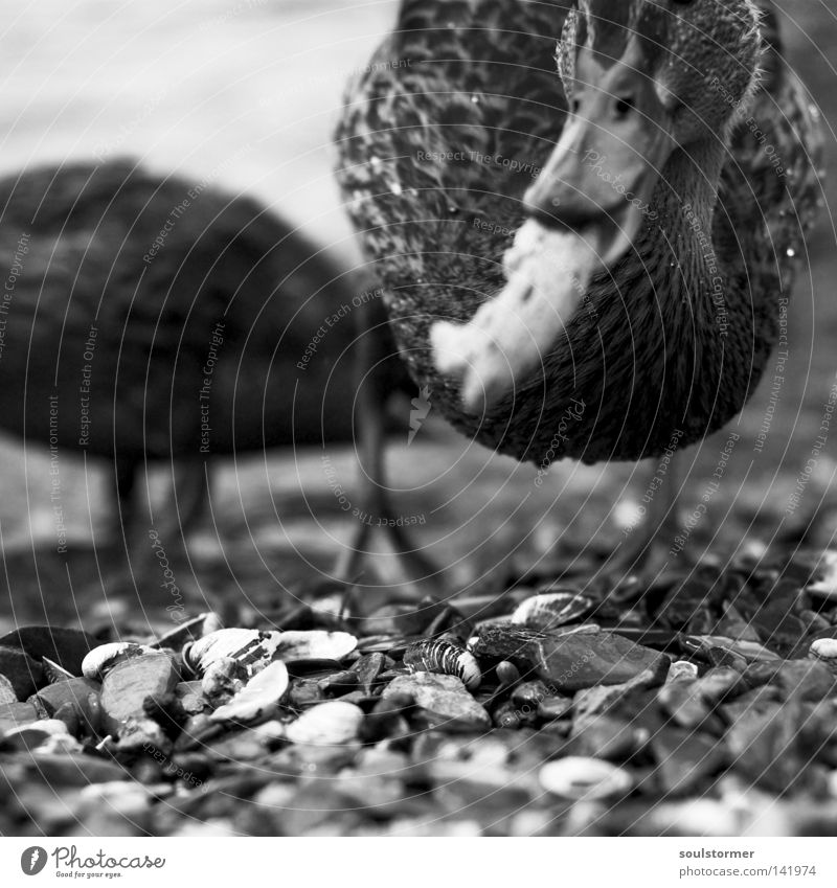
The white shell at (232, 647) length? (Unit: meters) Leave out the unit. -> 0.026
Estimate the physical length of the small pebble at (585, 778) from the picture. (Unit: meters) Leave out the unit. -> 0.022
